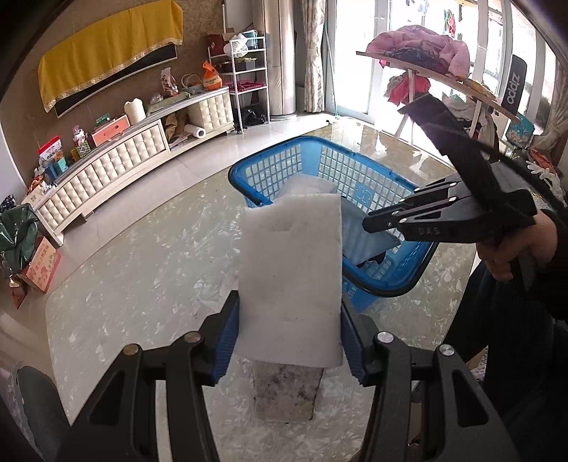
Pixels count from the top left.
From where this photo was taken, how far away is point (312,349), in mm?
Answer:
98 mm
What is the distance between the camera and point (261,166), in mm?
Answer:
324 mm
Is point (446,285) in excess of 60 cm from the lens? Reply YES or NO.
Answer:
NO
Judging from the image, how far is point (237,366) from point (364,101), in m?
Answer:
2.254 m
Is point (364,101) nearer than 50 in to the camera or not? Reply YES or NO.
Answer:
NO
